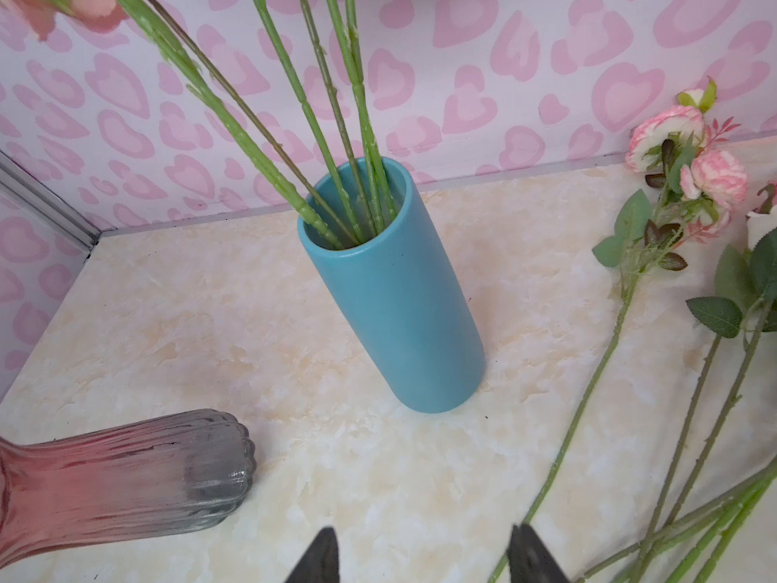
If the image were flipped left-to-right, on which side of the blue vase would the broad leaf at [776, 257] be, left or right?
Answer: left
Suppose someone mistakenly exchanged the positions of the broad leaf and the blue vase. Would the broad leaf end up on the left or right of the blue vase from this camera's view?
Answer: left
